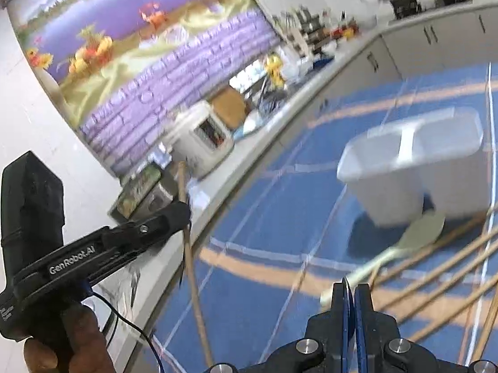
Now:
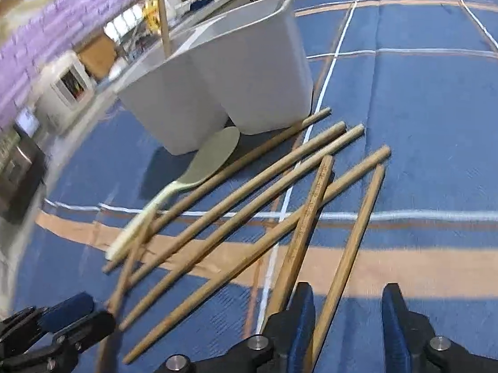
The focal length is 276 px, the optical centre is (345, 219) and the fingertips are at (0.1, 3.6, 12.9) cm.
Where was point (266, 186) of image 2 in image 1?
[469, 259]
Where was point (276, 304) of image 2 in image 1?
[485, 337]
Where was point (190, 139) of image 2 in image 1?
[398, 217]
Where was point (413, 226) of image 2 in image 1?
out of view
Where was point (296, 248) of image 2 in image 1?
[497, 302]
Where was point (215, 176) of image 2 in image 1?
[426, 248]
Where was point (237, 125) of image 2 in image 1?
[441, 213]
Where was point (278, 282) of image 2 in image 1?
[485, 323]
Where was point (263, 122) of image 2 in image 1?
[459, 211]
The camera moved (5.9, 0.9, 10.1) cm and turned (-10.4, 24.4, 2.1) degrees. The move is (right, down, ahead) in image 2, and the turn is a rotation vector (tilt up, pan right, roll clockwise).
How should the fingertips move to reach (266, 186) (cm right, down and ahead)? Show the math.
Match in image 1: (469, 259)
Lens distortion: too large to triangulate
Estimated depth ≈ 17.9 cm
Right of the camera ≈ -5.3 cm
Down from the camera ≈ -2.2 cm
Offset = (right, down, depth) − fingertips = (-5.3, -2.2, 17.9) − (0.1, 3.6, 12.9) = (-5.4, -5.8, 5.0) cm
Between the fingers? no
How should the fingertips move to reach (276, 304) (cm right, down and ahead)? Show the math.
Match in image 1: (485, 337)
Lens distortion: too large to triangulate
Estimated depth ≈ 12.9 cm
Right of the camera ≈ -3.4 cm
Down from the camera ≈ 4.2 cm
Offset = (right, down, depth) − fingertips = (-3.4, 4.2, 12.9) − (0.1, 3.6, 12.9) = (-3.5, 0.6, 0.0) cm
Between the fingers? maybe
